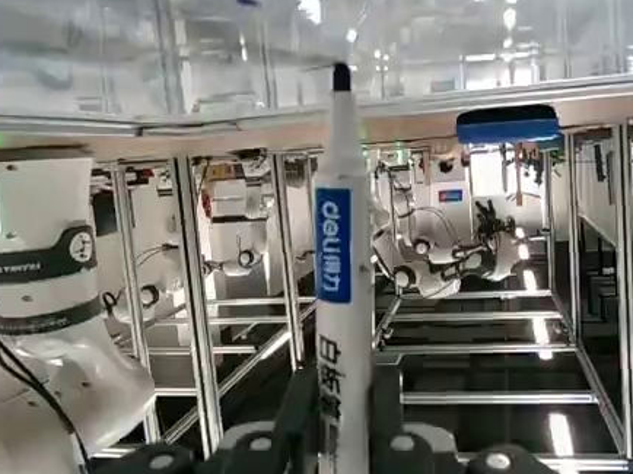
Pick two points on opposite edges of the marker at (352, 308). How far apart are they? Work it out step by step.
Actual size ≈ 1.3 cm
Edge pixels: (317, 309), (373, 308)
Size in pixels = √((373 - 317)² + (309 - 308)²) = 56 px
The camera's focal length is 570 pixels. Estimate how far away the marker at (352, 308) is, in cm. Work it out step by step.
Distance from the camera = focal length · actual size / size in pixels = 570 · 1.3 / 56 = 13.2 cm
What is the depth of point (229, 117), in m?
0.274
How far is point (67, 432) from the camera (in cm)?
63.6
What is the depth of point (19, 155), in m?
0.610
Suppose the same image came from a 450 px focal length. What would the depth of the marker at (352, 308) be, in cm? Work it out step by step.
Distance from the camera = focal length · actual size / size in pixels = 450 · 1.3 / 56 = 10.4 cm
